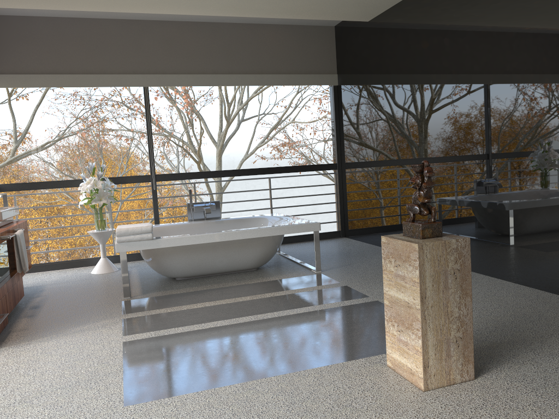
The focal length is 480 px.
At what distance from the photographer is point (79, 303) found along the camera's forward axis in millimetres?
4258

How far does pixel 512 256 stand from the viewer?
13.2 ft

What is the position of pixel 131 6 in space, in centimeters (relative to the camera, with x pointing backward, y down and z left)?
(-488, -200, 149)

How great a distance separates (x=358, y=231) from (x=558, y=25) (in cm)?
368

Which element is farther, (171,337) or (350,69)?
(350,69)

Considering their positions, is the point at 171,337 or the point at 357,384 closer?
the point at 357,384

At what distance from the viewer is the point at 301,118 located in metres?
8.79

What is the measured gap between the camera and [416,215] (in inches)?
208

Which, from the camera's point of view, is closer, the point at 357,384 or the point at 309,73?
the point at 357,384

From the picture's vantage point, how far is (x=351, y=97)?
6.48m

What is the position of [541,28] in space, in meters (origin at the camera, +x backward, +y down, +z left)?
(-3.56, -1.30, -1.93)

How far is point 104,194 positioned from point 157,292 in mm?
1587

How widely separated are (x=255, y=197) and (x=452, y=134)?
14.0 ft

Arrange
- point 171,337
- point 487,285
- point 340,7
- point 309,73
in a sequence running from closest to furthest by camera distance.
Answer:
point 171,337 → point 487,285 → point 340,7 → point 309,73

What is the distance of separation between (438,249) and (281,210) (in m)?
6.30

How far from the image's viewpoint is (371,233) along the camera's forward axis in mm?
6282

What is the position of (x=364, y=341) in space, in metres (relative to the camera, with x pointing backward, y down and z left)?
(-2.93, 0.83, -0.52)

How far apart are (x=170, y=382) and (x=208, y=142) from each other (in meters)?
5.88

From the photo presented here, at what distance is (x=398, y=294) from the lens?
7.85 ft

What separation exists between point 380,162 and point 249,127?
10.2 feet

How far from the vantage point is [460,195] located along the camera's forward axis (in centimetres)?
457

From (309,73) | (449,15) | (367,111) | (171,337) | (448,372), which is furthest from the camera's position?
(309,73)

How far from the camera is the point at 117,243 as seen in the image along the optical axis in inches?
168
